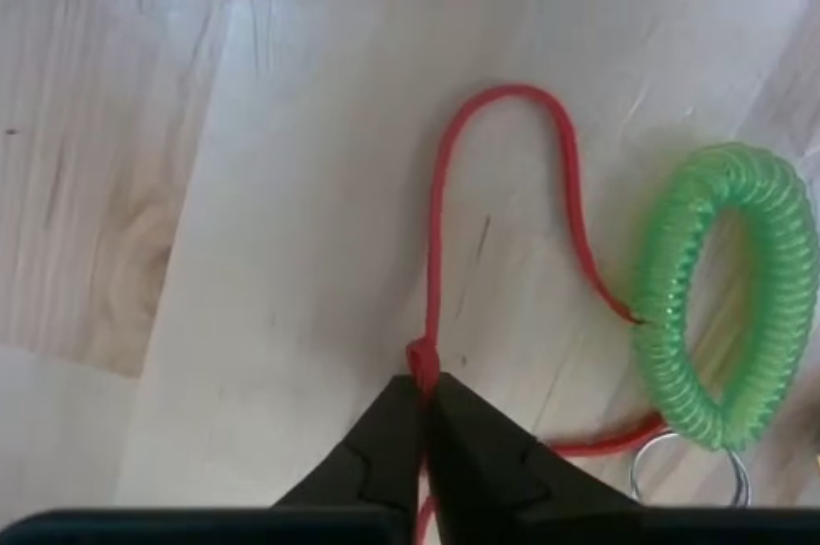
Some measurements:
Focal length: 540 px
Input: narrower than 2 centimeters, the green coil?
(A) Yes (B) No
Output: B
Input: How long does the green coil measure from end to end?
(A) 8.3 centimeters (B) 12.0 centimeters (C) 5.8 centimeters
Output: C
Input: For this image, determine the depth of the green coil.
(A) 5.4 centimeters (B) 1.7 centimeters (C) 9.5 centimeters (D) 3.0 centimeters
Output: C
